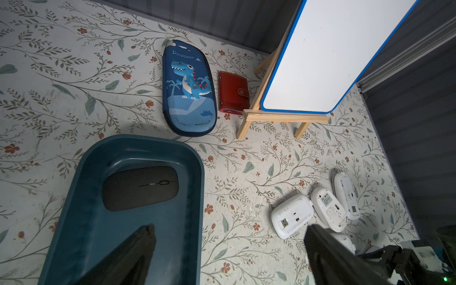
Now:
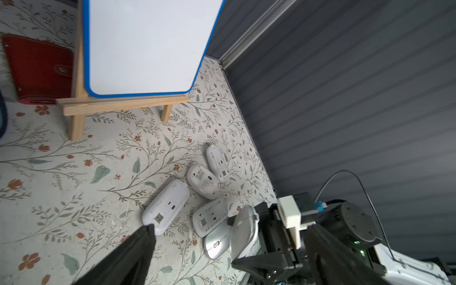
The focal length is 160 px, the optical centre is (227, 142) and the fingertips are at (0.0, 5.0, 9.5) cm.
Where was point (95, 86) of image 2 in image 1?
[266, 101]
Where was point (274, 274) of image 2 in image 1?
out of view
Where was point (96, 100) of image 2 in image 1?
[264, 112]
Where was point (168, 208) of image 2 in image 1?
[293, 218]
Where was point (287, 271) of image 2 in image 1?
out of view
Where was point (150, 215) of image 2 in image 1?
[278, 217]
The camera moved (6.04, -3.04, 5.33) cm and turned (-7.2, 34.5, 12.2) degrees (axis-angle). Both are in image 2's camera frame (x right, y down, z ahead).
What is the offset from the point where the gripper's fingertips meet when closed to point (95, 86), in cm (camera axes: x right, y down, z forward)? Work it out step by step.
Match in image 1: (266, 101)
Lens distortion: small
Without the rotation = (266, 101) rotated by (7.2, -34.5, -12.2) degrees = (153, 78)
Disparity in x = 153 - 95 = 58 px
Pixels from centre = 153 - 227 = -74 px
Depth = (focal length * move right - pixels from centre * move ahead) / disparity = (160 * 6.04 - (-74) * 5.33) / 58 = (966.4 - (-394.42)) / 58 = 1360.82 / 58 = 23.5 cm
Right of the camera ≈ -19.4 cm
Down from the camera ≈ -7.6 cm
Offset = (right, down, depth) - fingertips = (-19.4, -7.6, 23.5) - (0.0, 5.0, 9.5) = (-19.4, -12.6, 14.0) cm
If I closed now, would that point be between the fingertips? no
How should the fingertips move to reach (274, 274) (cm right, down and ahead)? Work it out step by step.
Match in image 1: out of view, so can't triangulate
Depth ≈ 24.0 cm
Right of the camera ≈ 7.0 cm
Down from the camera ≈ 18.6 cm
Offset = (right, down, depth) - fingertips = (7.0, 18.6, 24.0) - (0.0, 5.0, 9.5) = (7.0, 13.6, 14.5) cm
If I closed now, would that point be between the fingertips? no
